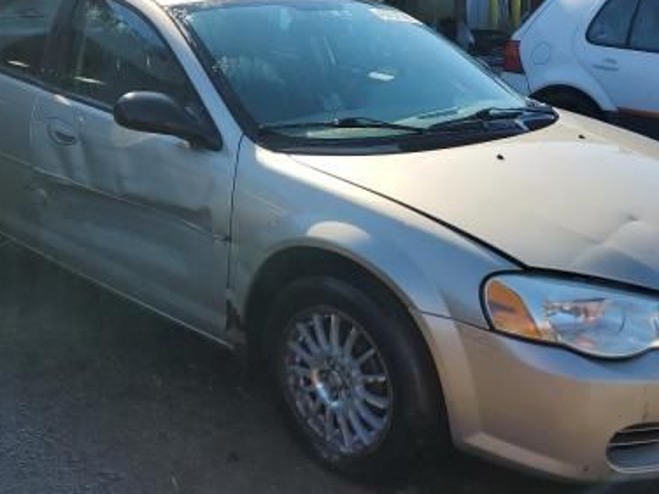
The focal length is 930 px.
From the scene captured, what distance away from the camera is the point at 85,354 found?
3.95 meters

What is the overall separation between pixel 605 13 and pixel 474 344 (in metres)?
4.50

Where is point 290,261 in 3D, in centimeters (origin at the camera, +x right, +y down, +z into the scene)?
(-13, 5, 303)

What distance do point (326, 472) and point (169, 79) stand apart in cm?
153

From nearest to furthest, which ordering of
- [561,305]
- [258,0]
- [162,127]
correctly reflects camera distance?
[561,305]
[162,127]
[258,0]

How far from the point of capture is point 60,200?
386cm

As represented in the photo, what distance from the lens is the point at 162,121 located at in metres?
3.17

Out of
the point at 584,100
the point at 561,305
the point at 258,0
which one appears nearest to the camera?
the point at 561,305

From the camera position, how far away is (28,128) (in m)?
3.95

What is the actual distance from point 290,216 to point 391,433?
74 centimetres

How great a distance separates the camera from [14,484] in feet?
9.96

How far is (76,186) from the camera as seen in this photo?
3.74 meters

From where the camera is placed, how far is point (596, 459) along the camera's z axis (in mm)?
2558

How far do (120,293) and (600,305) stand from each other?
1.95 meters

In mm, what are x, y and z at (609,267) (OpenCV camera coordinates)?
(780, 55, 2605)

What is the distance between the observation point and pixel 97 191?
12.0ft

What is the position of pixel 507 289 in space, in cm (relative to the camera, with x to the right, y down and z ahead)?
(49, 12, 256)

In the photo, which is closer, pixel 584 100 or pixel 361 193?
pixel 361 193

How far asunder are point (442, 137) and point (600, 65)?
349 cm

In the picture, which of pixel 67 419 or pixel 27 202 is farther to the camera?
pixel 27 202

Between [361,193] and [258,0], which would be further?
[258,0]

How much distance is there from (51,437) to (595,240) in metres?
1.98

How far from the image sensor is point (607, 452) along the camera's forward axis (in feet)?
8.39
